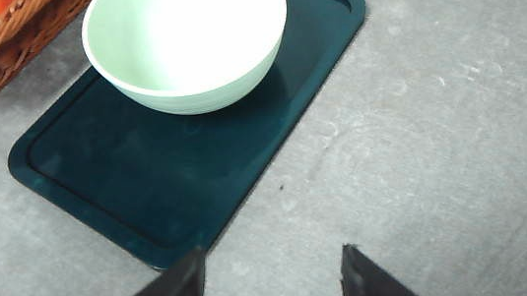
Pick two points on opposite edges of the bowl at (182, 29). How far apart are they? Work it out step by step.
True span ≈ 12.9 cm
Edge pixels: (82, 29), (283, 29)
Apparent span = 283 − 82 = 201 px
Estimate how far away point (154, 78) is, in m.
0.33
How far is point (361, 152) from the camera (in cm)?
30.7
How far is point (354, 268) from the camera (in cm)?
10.9
